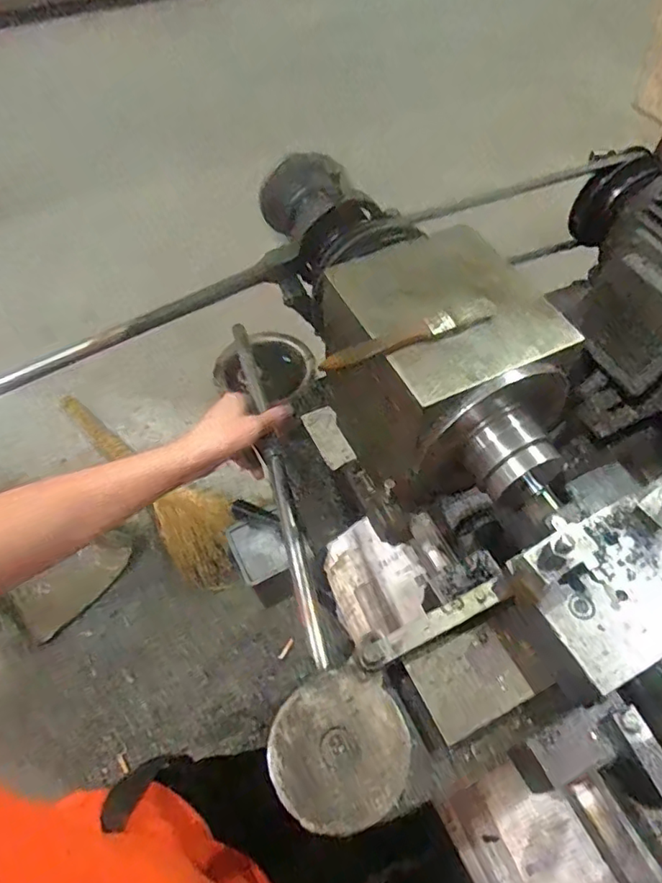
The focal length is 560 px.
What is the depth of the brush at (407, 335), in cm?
44.4
